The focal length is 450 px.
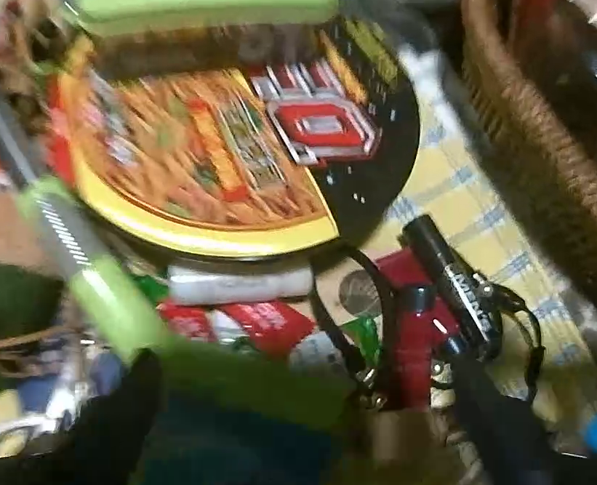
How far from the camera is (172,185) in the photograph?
0.159m

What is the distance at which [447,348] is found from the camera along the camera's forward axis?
0.187m

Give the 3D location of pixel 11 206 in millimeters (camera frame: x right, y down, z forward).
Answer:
(-113, -13, 150)

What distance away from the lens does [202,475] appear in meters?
0.142

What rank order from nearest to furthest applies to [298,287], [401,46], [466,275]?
[298,287] → [466,275] → [401,46]

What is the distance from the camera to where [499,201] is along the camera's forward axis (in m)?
0.230

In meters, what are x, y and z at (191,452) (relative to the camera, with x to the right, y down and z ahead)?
(-0.038, 0.074, 0.143)

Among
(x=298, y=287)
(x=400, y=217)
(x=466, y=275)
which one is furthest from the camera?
(x=400, y=217)

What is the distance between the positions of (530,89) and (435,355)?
0.438 ft

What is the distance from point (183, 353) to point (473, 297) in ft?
0.421

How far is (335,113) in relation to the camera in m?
0.188

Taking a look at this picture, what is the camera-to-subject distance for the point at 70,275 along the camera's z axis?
0.487ft

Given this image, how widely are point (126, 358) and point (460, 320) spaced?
0.465ft

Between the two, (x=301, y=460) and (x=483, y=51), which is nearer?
(x=301, y=460)

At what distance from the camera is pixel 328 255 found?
208 mm

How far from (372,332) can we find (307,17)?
0.137 meters

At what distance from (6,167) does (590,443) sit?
0.831ft

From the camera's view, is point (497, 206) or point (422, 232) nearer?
point (422, 232)

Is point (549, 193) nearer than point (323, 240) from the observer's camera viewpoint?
No

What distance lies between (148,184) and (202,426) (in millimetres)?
89

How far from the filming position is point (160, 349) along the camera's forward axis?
0.495ft

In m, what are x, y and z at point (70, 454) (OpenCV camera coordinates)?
(-0.042, 0.039, 0.068)

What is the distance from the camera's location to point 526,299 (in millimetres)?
212
